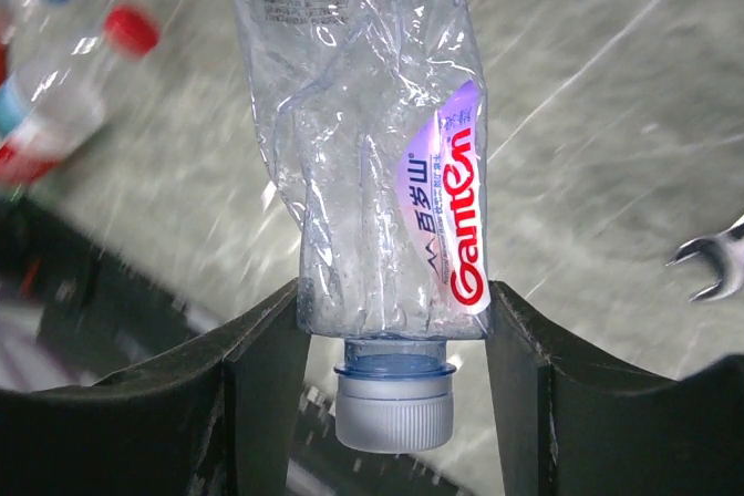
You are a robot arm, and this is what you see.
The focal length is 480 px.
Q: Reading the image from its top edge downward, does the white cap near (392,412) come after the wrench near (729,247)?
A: Yes
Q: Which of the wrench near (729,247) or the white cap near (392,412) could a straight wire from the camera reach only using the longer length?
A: The wrench
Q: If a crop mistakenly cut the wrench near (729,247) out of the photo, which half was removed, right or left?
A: Right
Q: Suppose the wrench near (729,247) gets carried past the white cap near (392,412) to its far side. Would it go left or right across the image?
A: Left
